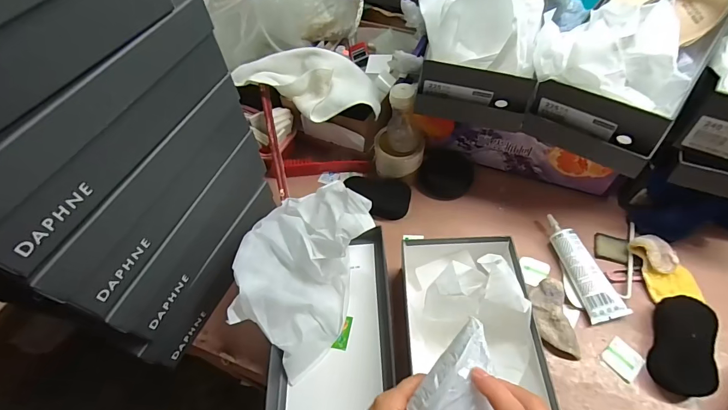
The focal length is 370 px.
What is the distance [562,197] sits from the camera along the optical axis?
25.97 inches

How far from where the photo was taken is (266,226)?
0.54 m

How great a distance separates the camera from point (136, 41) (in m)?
0.34

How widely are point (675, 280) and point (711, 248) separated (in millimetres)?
106

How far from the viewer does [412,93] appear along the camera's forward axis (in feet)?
1.87

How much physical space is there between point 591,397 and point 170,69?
2.103 feet

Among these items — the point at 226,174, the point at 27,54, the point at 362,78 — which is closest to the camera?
the point at 27,54

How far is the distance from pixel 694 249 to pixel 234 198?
72.5cm

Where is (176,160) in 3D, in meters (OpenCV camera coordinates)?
(-0.215, -0.051, 0.423)

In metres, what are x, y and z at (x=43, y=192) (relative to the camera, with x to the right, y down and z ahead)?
(-0.259, -0.010, 0.299)

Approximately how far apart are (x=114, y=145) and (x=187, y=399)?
110.3cm

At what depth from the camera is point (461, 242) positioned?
1.808 ft

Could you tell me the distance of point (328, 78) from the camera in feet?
2.18

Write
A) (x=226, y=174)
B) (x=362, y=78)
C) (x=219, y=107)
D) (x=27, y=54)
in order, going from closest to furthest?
1. (x=27, y=54)
2. (x=219, y=107)
3. (x=226, y=174)
4. (x=362, y=78)

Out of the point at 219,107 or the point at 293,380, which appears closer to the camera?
the point at 219,107

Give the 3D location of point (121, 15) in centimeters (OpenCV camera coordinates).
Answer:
(-20.9, -16.3, 31.9)

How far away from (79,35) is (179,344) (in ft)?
1.36

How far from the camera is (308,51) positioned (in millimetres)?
687

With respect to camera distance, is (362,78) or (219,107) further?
(362,78)

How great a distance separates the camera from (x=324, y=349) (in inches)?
20.80

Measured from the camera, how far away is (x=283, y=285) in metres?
0.53

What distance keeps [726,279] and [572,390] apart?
0.31 m

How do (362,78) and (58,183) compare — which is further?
(362,78)
